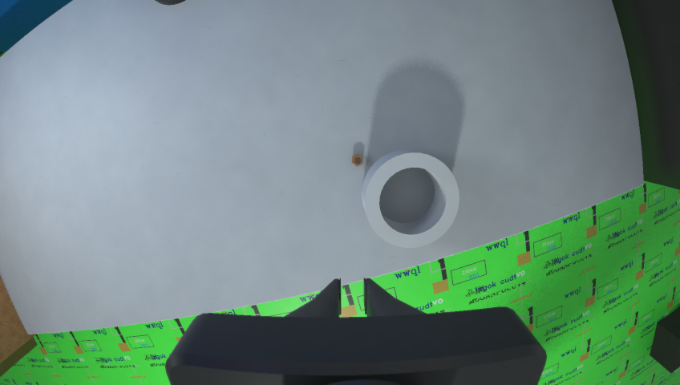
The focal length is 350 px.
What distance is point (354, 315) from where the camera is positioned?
135.5 cm

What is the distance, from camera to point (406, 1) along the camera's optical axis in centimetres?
37.6

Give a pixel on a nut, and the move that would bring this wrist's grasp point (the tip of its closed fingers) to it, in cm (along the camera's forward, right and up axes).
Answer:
[358,164], offset (24.2, 1.5, 8.1)

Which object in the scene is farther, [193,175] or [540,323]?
[540,323]

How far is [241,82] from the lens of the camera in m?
0.394

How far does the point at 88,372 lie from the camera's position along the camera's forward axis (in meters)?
1.447

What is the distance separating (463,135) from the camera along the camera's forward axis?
1.339 feet

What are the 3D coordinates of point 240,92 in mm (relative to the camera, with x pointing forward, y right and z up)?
(396, -120, 121)

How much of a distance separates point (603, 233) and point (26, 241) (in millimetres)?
2018

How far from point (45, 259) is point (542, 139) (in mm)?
809

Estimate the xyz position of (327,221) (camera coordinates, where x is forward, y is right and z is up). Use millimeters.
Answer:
(427, -15, -36)

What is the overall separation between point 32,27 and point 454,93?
0.919 m

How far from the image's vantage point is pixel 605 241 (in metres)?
1.313

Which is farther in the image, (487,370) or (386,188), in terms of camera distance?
(386,188)

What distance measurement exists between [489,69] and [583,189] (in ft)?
0.754

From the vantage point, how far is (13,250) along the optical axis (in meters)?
0.436

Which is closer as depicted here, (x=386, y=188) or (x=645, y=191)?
(x=386, y=188)

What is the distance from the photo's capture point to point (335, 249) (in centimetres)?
43.4
